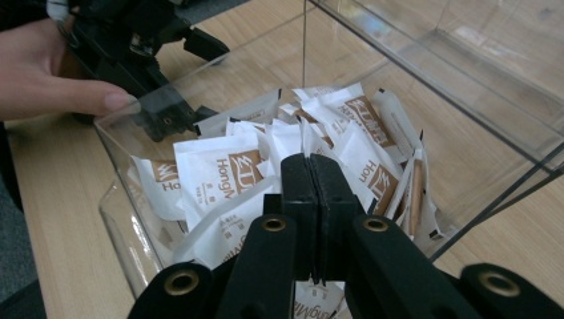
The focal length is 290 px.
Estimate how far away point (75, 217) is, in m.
0.23
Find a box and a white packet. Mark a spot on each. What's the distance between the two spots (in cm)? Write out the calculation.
Box: pixel (463, 55), depth ≈ 29.6 cm
White packet: pixel (218, 161), depth ≈ 16.9 cm
Difference across the image ≈ 25.0 cm
Depth difference = 29.6 - 16.9 = 12.7 cm
Total distance = √(difference across the image² + depth difference²) = √(25.0² + 12.7²) = 28.0 cm
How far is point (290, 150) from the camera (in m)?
0.17
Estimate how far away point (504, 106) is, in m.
0.13
